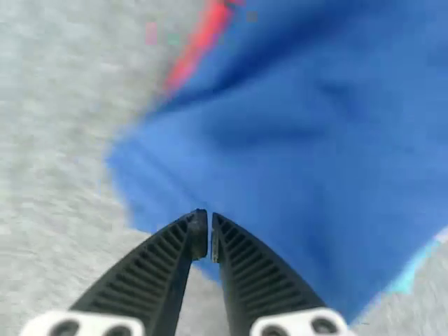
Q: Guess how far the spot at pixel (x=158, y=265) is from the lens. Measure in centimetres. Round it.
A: around 10 cm
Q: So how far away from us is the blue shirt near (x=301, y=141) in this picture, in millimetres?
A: around 221 mm
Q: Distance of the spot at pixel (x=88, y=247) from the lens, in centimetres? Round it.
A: around 25 cm
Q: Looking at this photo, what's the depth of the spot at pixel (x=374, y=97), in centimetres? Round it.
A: around 21 cm
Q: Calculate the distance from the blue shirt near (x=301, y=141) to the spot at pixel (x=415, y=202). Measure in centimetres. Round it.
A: around 9 cm
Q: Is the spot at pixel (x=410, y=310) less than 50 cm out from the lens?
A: yes
